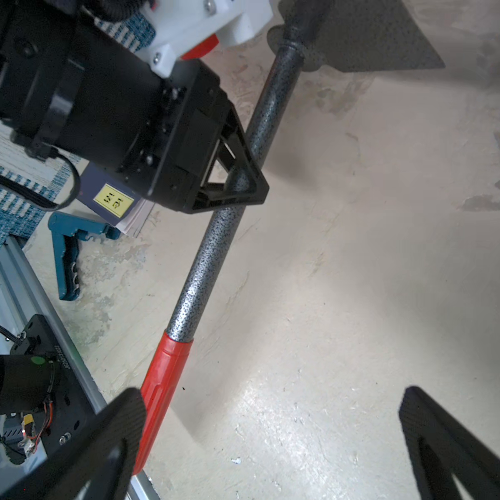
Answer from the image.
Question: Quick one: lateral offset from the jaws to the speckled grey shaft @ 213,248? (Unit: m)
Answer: It comes to 0.046 m to the left.

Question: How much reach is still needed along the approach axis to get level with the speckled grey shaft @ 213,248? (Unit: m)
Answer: 0.128 m.

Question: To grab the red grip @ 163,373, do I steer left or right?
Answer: The answer is left.

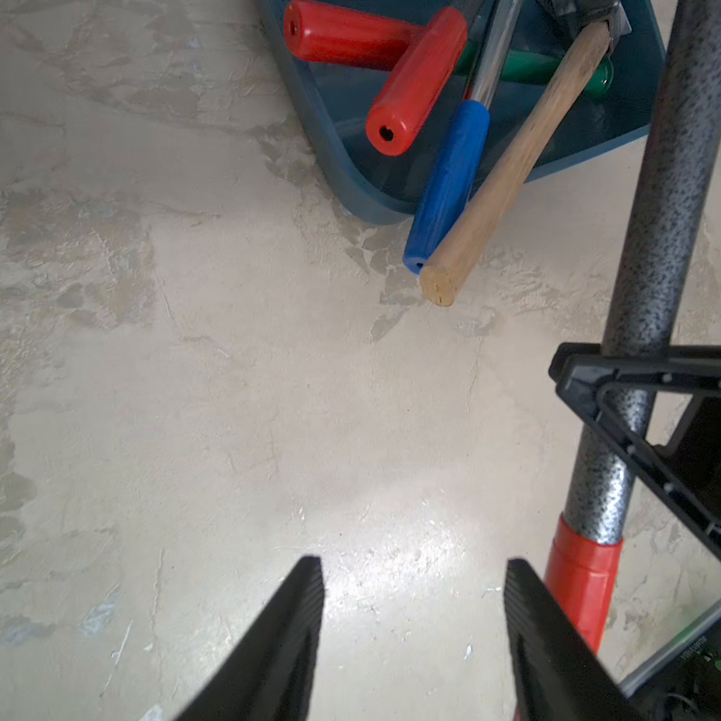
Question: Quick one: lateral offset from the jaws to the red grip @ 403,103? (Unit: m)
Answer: It comes to 0.008 m to the left.

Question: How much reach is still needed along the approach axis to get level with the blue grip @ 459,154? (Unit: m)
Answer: 0.218 m.

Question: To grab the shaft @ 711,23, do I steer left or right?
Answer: The answer is right.

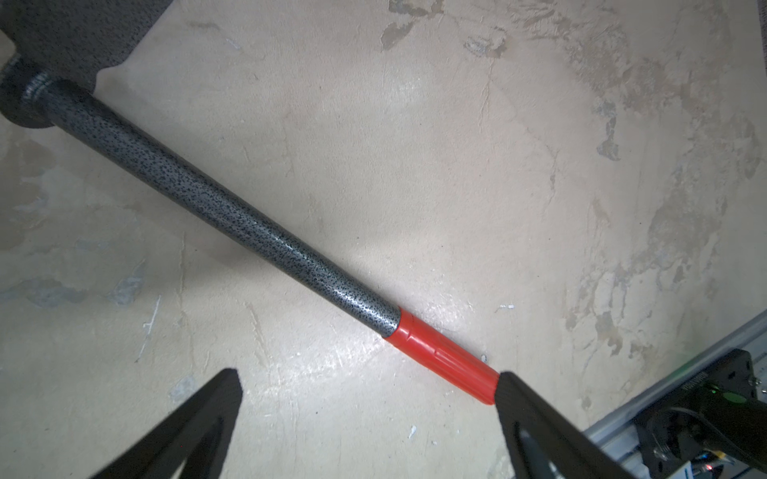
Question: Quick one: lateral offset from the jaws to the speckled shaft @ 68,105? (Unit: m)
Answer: It comes to 0.148 m to the left.

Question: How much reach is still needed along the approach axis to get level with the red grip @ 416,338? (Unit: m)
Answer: 0.072 m.

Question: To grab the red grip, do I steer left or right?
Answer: The answer is right.

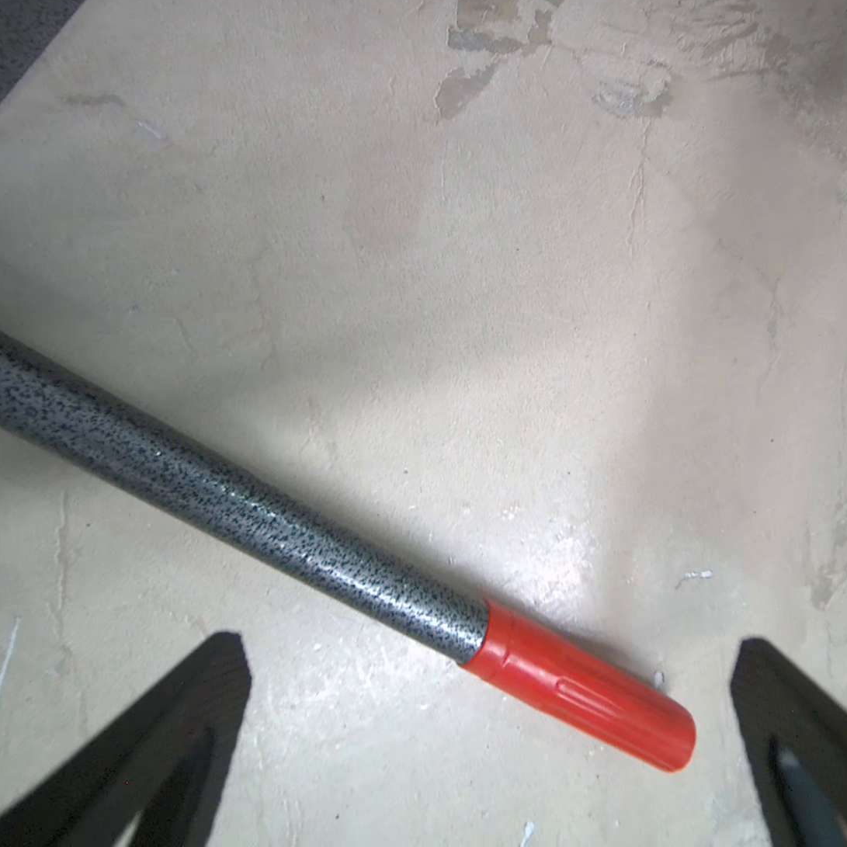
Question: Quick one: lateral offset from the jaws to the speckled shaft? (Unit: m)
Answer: It comes to 0.116 m to the left.

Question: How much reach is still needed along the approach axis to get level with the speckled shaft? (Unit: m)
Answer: 0.065 m.

